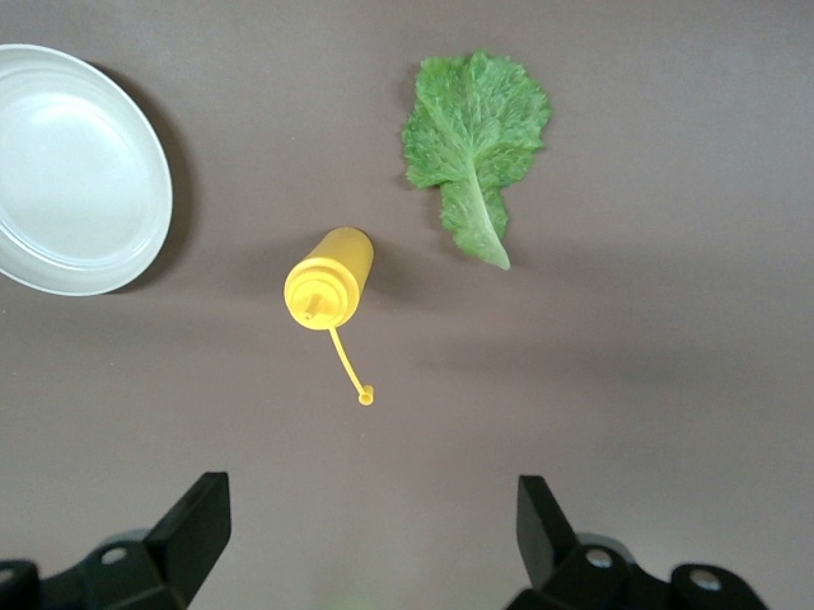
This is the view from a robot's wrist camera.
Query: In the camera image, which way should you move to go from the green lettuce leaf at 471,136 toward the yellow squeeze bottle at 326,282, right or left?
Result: Left.
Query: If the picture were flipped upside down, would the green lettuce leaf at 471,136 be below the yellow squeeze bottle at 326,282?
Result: Yes.
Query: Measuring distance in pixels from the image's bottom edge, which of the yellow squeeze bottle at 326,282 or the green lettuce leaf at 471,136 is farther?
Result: The green lettuce leaf.
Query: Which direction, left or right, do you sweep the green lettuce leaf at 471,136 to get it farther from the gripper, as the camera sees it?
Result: Right.
